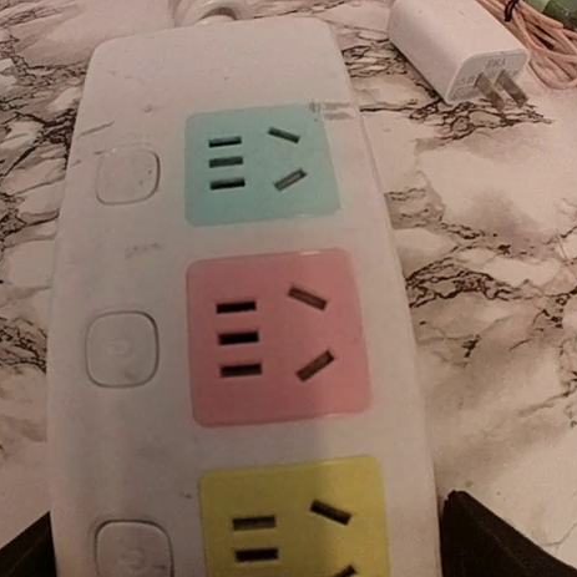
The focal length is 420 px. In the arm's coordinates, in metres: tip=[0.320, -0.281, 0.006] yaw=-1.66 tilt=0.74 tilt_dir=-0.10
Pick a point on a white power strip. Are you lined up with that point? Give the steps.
White power strip: at (238, 438)
Spot straight below the gripper: (265, 525)
Offset right in the image ≈ -0.004 m
Offset up in the image ≈ 0.023 m
Image right, in the arm's axes = (cos(yaw), sin(yaw)) = (cos(-1.66), sin(-1.66)) = (-0.089, -0.996)
Image up, in the arm's axes = (-sin(yaw), cos(yaw)) = (0.996, -0.089)
Move = offset right × image right + offset up × image up = -0.004 × (-0.089, -0.996) + 0.023 × (0.996, -0.089) = (0.023, 0.002) m
Target = tip + move = (0.320, -0.281) + (0.023, 0.002) = (0.343, -0.279) m
Length of the move = √(0.023² + 0.002²) = 0.023 m
Lined up (within 0.02 m)? 0.023 ≥ 0.02, so no
